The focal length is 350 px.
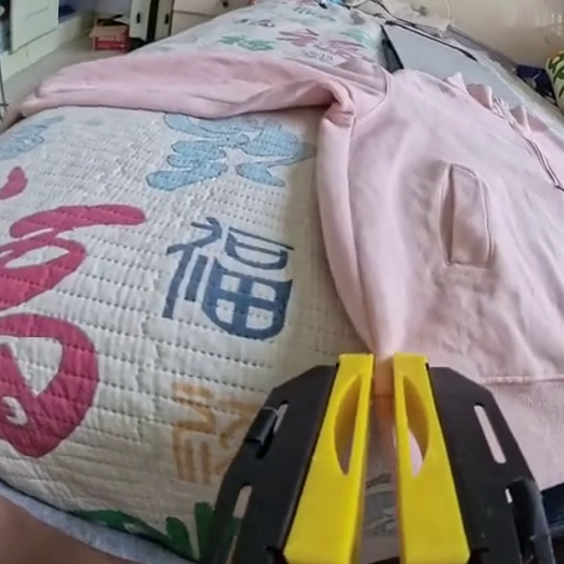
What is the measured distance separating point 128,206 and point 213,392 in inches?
8.85

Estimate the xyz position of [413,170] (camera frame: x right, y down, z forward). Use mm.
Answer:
(191, -178, 503)

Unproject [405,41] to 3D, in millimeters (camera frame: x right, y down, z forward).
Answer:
(509, -1211, 1456)

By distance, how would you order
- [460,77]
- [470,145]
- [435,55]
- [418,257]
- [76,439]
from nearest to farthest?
1. [76,439]
2. [418,257]
3. [470,145]
4. [460,77]
5. [435,55]

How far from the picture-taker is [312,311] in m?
0.326

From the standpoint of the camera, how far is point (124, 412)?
267 millimetres

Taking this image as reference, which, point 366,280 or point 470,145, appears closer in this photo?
point 366,280

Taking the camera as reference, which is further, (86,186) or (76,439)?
(86,186)

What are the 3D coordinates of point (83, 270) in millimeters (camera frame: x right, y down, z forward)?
(-183, -16, 305)

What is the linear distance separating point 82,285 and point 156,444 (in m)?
0.150

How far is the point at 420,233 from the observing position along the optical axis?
15.67 inches

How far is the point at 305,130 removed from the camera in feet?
1.907

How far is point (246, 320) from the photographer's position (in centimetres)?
31.0

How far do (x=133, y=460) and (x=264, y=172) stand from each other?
37.0 cm

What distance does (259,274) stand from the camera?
0.346 metres

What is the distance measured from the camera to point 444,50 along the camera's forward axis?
1.667 m

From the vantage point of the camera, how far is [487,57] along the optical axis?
2.248 m

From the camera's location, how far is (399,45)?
131.6 centimetres

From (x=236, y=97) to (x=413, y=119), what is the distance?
13.12 inches

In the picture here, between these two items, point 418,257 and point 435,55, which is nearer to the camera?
point 418,257

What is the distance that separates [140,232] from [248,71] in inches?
17.77

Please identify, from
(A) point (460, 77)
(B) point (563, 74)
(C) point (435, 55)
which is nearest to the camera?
(A) point (460, 77)

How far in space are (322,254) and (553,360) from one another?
286mm
